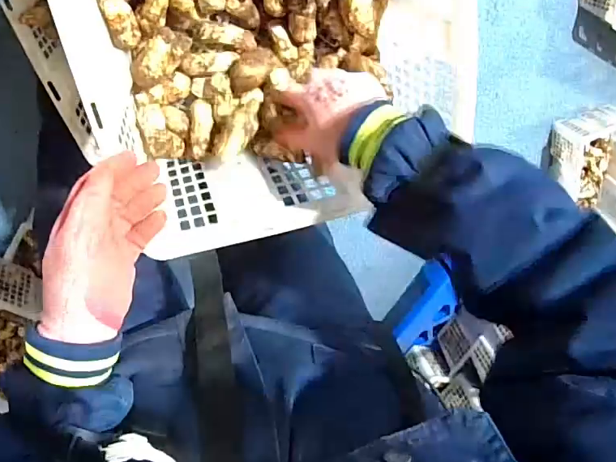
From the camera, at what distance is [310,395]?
406mm

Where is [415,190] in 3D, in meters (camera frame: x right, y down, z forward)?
(0.084, -0.031, 0.379)

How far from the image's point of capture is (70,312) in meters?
0.300

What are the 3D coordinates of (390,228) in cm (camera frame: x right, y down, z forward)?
(7.2, -0.2, 43.2)

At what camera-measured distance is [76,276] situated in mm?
301

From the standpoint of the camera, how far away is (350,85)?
44.2 cm

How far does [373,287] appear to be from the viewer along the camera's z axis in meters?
1.579

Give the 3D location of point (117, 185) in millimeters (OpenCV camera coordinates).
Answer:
(-143, -36, 358)

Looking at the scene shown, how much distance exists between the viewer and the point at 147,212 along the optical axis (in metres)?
0.374

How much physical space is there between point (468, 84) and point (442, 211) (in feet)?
0.577

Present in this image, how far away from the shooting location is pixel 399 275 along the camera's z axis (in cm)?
157.7

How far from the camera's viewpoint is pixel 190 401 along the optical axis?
0.389 metres

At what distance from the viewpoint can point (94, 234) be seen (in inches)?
12.18
